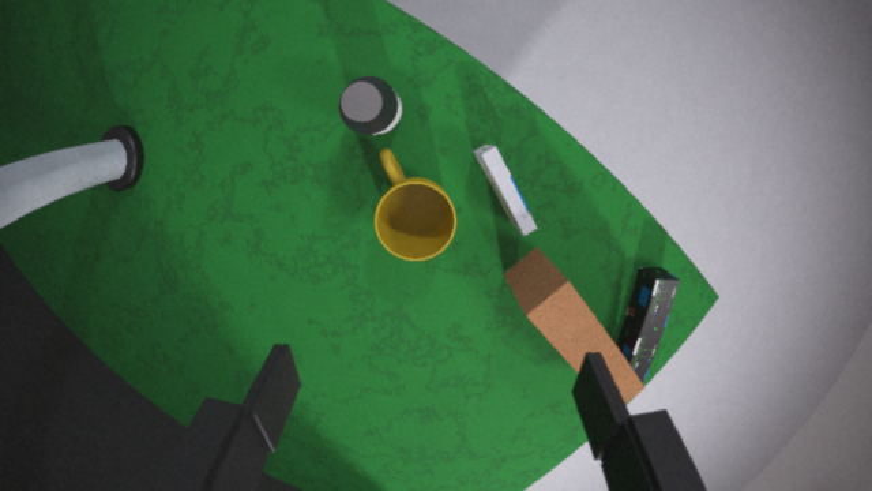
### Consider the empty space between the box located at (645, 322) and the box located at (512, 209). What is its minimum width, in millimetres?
Approx. 187 mm.

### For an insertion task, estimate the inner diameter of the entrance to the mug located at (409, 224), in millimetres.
Approx. 71 mm.

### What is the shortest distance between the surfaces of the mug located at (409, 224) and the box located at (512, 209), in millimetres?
Approx. 47 mm.

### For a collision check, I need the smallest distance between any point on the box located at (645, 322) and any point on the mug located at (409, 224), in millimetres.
Approx. 269 mm.

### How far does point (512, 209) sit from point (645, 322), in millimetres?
Approx. 249 mm.

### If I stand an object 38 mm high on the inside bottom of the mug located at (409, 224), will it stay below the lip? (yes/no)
Yes.

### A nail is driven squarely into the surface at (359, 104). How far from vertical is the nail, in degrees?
Approx. 0°.

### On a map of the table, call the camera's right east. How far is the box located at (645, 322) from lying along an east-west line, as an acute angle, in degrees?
Approx. 86°.

